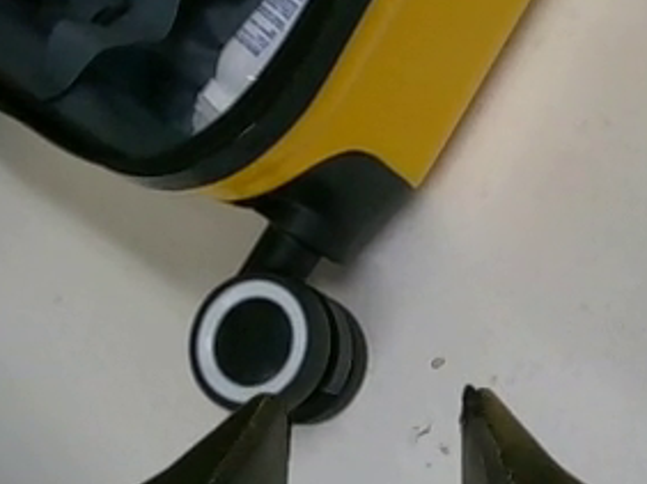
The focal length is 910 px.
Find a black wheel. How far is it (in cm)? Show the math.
Pixel: (276, 338)
Endpoints: (192, 328), (365, 365)
Apparent span = sqrt((365 - 192)^2 + (365 - 328)^2) = 177 px
Actual span ≈ 6.7 cm
Depth = focal length * actual span / apparent span = 910 * 6.7 / 177 = 34.4 cm
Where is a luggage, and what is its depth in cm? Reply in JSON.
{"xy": [97, 56], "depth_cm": 36.0}
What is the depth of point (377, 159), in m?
0.326
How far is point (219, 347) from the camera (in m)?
0.334
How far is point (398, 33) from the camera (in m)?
0.295
